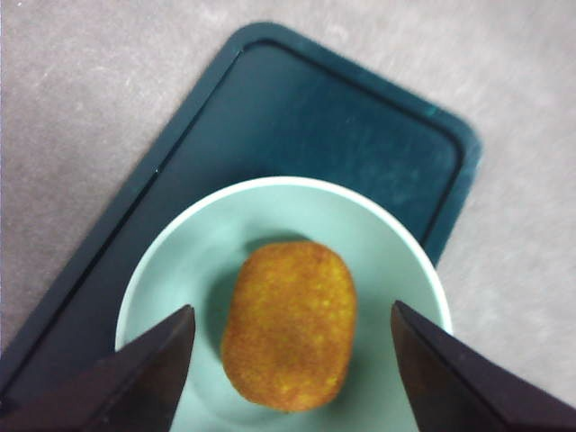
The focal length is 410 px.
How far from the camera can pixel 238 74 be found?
0.799 feet

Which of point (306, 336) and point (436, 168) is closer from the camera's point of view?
point (306, 336)

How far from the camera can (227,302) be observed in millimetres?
207

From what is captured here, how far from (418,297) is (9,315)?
193 mm

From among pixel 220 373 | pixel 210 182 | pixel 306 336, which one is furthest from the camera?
pixel 210 182

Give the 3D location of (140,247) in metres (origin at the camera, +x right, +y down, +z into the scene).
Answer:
(-0.079, 0.016, 0.211)

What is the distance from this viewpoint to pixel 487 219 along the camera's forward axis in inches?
9.06

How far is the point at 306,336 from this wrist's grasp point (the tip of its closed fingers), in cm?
4.6

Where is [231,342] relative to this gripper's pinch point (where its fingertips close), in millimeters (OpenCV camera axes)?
(-28, 24, 51)

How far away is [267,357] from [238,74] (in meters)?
0.164

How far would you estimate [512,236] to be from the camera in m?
0.228

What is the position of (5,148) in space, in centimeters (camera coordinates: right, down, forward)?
(-15.8, -3.8, 22.5)

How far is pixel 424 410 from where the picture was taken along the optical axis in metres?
0.100

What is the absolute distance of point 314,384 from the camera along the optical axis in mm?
163

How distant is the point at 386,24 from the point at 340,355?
8.14 inches

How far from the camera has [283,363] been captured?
163 mm

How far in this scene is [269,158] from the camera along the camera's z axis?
230 mm

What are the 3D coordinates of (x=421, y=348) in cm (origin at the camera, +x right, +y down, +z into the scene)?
(3.0, 3.1, 9.7)

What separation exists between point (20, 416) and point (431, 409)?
84mm

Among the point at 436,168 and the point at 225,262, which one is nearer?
the point at 225,262

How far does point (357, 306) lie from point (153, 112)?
0.157 m

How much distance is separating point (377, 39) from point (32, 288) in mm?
241

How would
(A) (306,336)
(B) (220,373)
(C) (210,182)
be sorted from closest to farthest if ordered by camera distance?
(A) (306,336) → (B) (220,373) → (C) (210,182)

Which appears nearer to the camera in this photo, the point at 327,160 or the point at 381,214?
the point at 381,214

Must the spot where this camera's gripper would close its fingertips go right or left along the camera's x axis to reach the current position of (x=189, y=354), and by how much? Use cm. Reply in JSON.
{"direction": "left", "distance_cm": 3.1}

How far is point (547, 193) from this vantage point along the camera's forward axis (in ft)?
0.777

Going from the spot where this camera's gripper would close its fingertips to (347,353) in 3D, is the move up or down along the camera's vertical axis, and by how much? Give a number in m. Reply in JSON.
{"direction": "down", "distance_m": 0.028}
